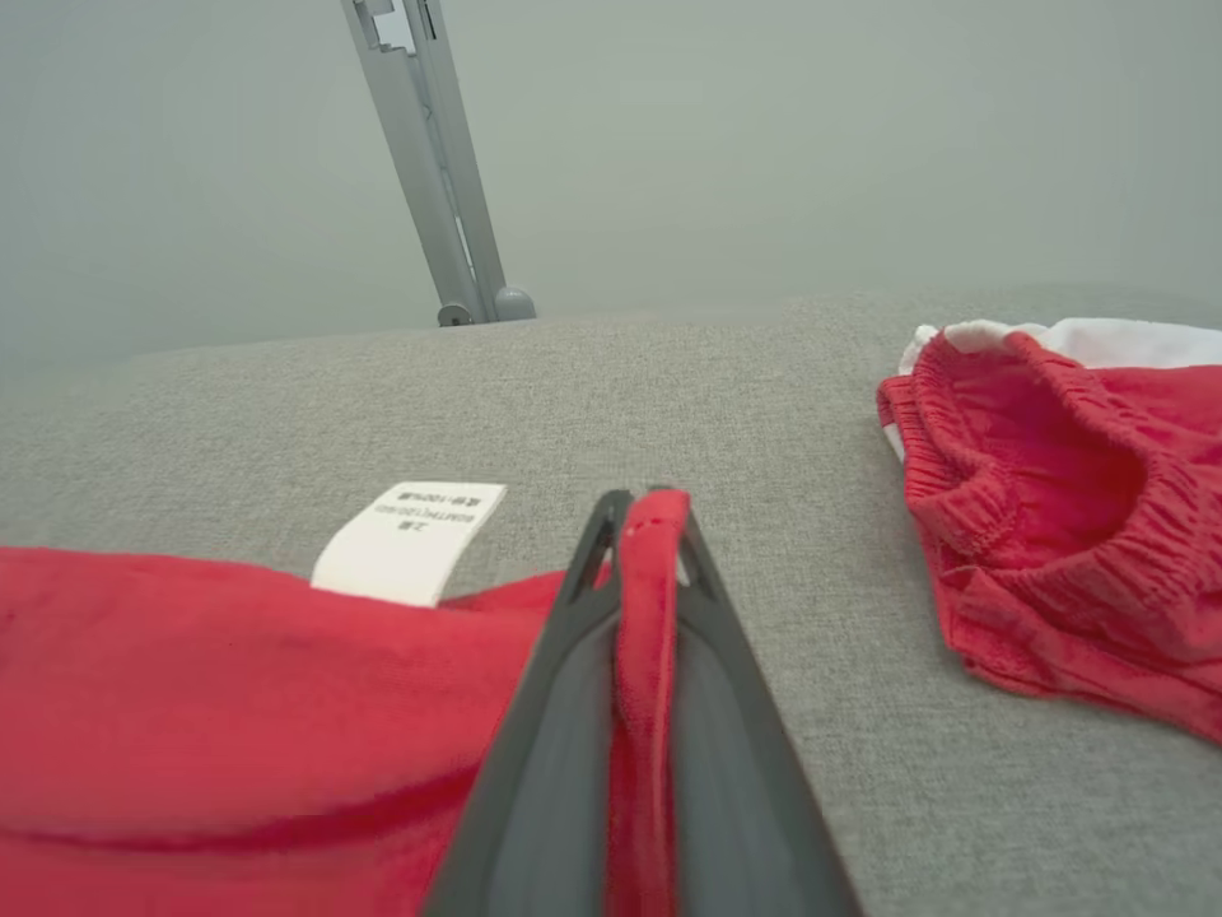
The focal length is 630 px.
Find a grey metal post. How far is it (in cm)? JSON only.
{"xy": [411, 78], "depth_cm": 53.5}
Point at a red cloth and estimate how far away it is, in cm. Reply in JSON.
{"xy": [1175, 513], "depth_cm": 13.0}
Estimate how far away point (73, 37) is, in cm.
50.4
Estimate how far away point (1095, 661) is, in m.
0.147
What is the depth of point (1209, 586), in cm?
12.9
